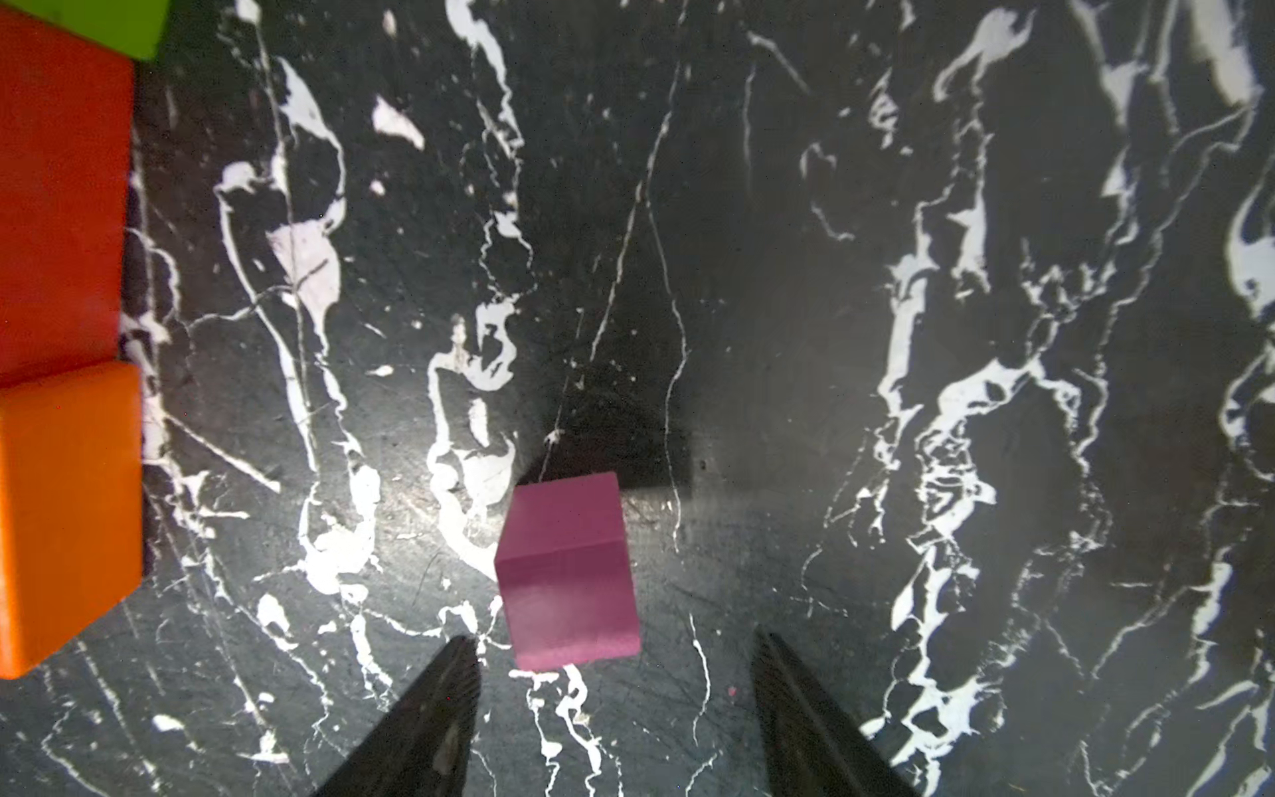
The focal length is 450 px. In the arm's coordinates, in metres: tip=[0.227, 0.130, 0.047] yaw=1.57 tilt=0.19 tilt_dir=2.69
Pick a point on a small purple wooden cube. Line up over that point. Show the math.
Small purple wooden cube: at (564, 574)
Going straight down, the gripper lands at: (641, 637)
Offset right in the image ≈ -0.016 m
Offset up in the image ≈ 0.016 m
Image right, in the arm's axes = (cos(yaw), sin(yaw)) = (cos(1.57), sin(1.57)) = (0.001, 1.000)
Image up, in the arm's axes = (-sin(yaw), cos(yaw)) = (-1.000, 0.001)
Move = offset right * image right + offset up * image up = -0.016 * (0.001, 1.000) + 0.016 * (-1.000, 0.001) = (-0.016, -0.016) m
New position = tip + move = (0.227, 0.130) + (-0.016, -0.016) = (0.211, 0.114) m
Distance to move = sqrt((-0.016)^2 + (-0.016)^2) = 0.023 m
Lined up already (within 0.02 m)? 0.023 >= 0.02, so no
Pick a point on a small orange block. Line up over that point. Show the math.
Small orange block: at (95, 496)
Going straight down, the gripper lands at: (641, 637)
Offset right in the image ≈ -0.124 m
Offset up in the image ≈ 0.027 m
Image right, in the arm's axes = (cos(yaw), sin(yaw)) = (cos(1.57), sin(1.57)) = (0.001, 1.000)
Image up, in the arm's axes = (-sin(yaw), cos(yaw)) = (-1.000, 0.001)
Move = offset right * image right + offset up * image up = -0.124 * (0.001, 1.000) + 0.027 * (-1.000, 0.001) = (-0.027, -0.124) m
New position = tip + move = (0.227, 0.130) + (-0.027, -0.124) = (0.200, 0.006) m
Distance to move = sqrt((-0.027)^2 + (-0.124)^2) = 0.127 m
Lined up already (within 0.02 m)? 0.127 >= 0.02, so no
